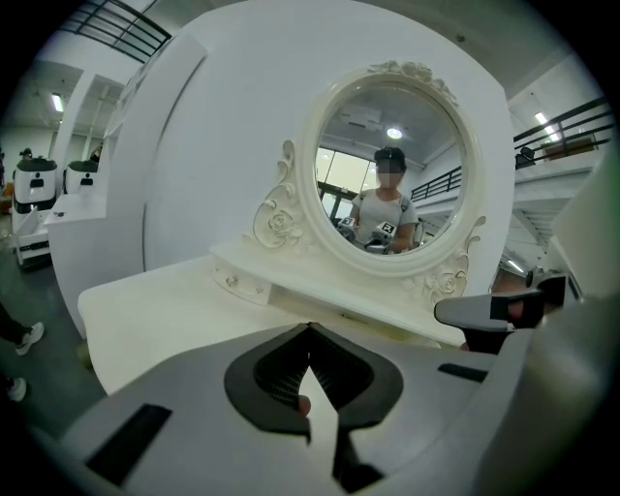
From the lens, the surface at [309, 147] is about 34.0cm away.
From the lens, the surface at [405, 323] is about 25.3cm away.
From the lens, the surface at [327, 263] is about 38.7cm away.
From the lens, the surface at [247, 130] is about 40.6cm away.
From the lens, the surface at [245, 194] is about 42.1cm away.
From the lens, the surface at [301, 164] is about 35.0cm away.
